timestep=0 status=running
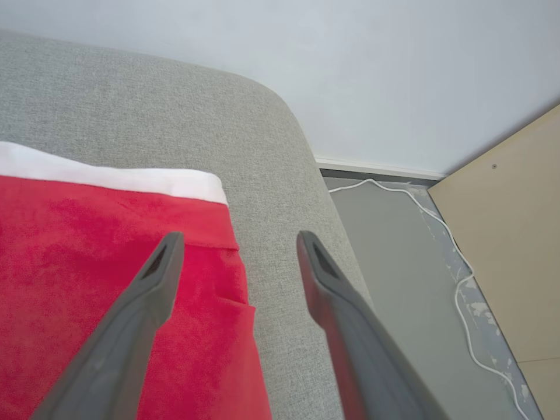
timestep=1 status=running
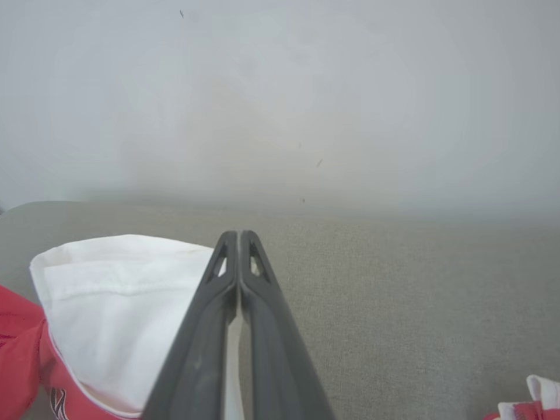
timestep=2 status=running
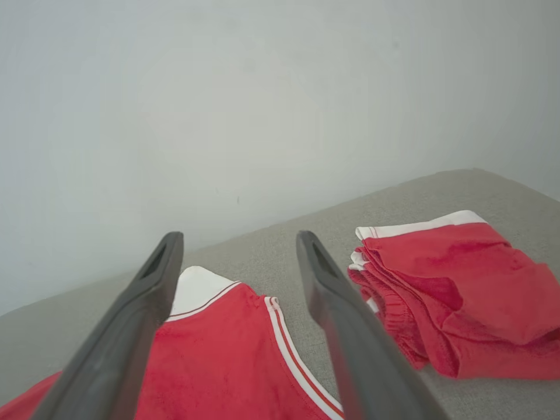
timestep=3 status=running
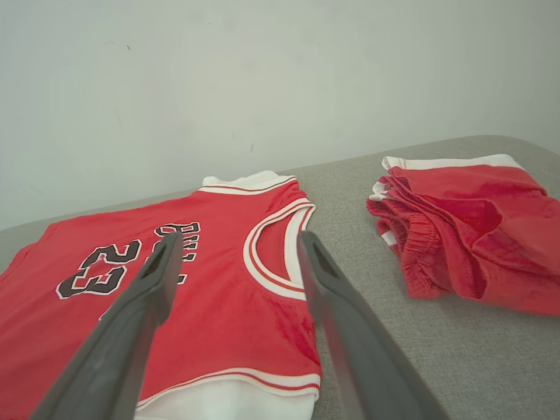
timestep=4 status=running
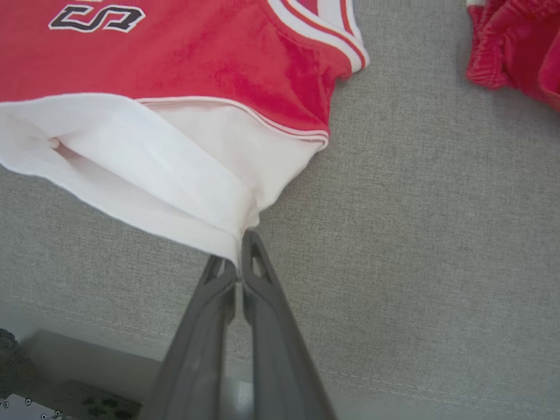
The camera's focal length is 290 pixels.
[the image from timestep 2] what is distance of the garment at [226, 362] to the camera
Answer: approx. 280 mm
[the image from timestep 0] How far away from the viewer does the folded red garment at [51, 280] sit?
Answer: approx. 102 mm
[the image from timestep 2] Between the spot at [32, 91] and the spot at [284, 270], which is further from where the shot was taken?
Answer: the spot at [32, 91]
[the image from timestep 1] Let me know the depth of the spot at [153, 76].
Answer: approx. 430 mm
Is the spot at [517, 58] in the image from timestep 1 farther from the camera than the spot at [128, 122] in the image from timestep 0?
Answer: yep
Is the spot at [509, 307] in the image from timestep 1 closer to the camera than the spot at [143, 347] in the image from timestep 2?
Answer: nope
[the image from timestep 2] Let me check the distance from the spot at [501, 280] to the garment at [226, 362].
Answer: approx. 260 mm
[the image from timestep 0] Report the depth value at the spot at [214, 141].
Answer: approx. 258 mm
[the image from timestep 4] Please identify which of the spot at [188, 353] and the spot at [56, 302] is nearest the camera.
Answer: the spot at [188, 353]
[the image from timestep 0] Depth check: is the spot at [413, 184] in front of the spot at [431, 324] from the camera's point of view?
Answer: nope
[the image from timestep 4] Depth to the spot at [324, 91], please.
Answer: approx. 160 mm
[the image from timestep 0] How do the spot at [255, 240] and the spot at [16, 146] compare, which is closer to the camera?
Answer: the spot at [16, 146]
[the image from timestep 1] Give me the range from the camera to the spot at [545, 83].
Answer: approx. 346 mm
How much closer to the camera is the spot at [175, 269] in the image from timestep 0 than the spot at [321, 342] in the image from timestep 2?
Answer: 190 mm
